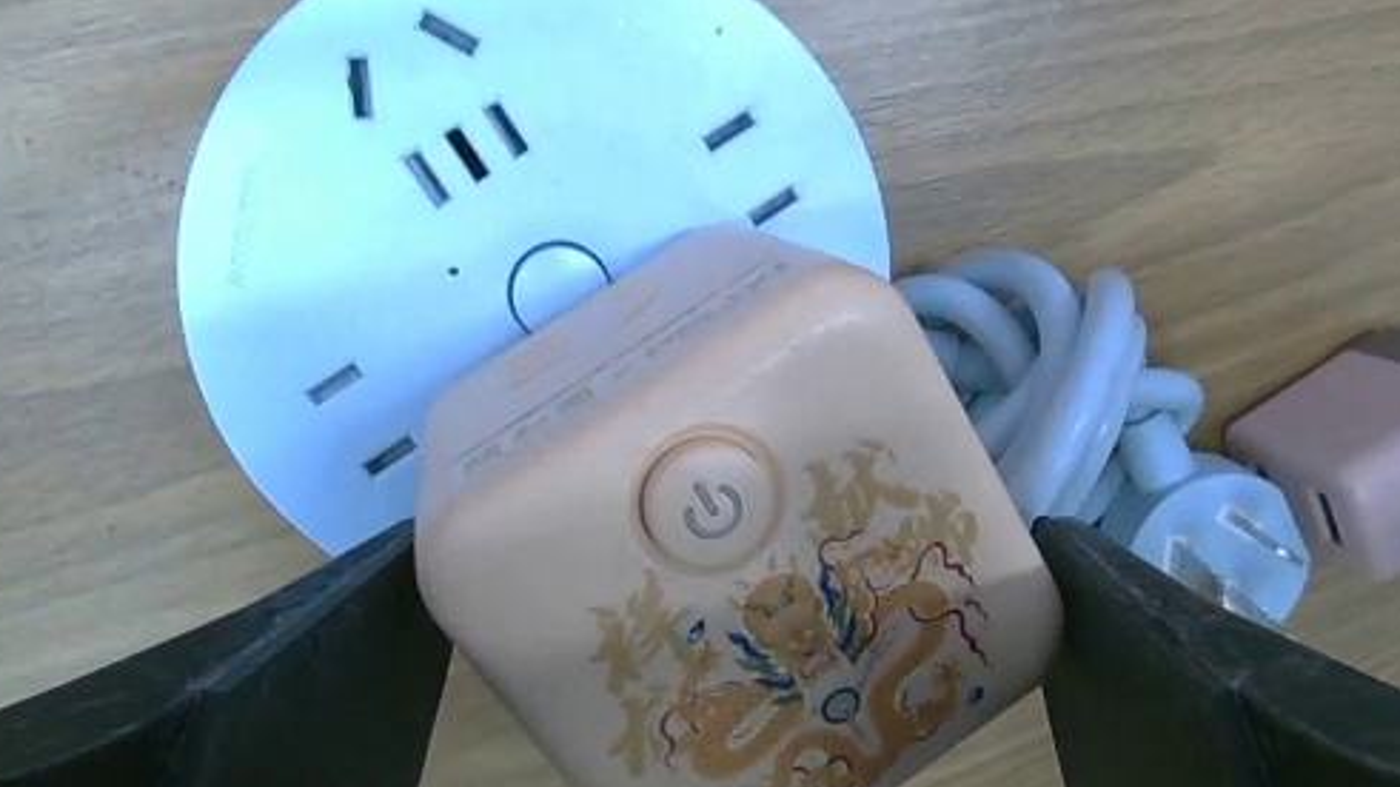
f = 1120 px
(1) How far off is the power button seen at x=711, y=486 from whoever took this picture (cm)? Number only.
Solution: 11.5
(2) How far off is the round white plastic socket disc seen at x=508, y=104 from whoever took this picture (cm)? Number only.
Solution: 15.1
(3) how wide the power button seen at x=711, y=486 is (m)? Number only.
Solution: 0.014
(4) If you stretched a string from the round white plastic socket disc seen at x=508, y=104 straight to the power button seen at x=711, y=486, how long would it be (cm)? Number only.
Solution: 6.8
